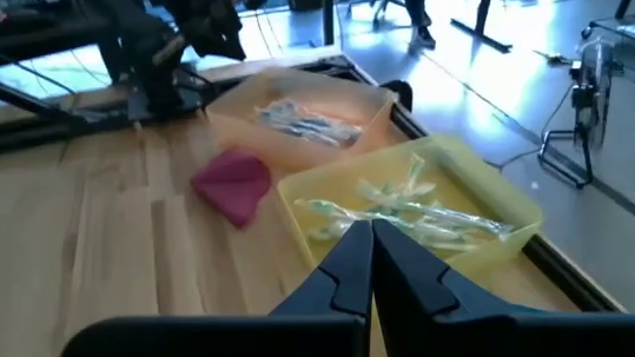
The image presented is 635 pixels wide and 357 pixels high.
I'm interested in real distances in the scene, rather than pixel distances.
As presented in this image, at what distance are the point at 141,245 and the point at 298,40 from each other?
10.028 ft

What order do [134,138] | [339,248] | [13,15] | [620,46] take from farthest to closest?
[620,46]
[13,15]
[134,138]
[339,248]

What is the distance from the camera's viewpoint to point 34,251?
0.48 metres

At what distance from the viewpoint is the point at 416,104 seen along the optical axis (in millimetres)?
2496

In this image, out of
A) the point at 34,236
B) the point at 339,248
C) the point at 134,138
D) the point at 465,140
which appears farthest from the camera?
the point at 465,140

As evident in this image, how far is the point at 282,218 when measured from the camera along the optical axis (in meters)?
0.51

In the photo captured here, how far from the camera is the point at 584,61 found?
5.566 ft

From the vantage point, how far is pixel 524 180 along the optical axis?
1.83m

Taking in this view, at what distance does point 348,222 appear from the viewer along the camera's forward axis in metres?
0.44

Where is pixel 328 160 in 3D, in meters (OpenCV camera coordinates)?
(0.016, -0.025, 0.540)

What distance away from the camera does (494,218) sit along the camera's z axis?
0.47 meters

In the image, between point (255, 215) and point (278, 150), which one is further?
point (278, 150)

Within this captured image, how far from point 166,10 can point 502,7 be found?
428.7cm

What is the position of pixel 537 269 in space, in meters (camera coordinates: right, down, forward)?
(0.252, 0.104, 0.422)

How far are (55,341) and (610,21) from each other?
4292 millimetres

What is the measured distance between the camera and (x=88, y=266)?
461 mm

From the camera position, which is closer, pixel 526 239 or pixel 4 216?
pixel 526 239

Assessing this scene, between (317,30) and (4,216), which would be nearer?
(4,216)

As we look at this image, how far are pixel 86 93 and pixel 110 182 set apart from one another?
311 mm

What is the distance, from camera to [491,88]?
259.2cm

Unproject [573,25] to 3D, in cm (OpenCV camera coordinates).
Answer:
(241.7, -144.7, 339.0)

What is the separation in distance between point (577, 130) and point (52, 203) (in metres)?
1.96

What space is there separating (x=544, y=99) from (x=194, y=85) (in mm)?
2483
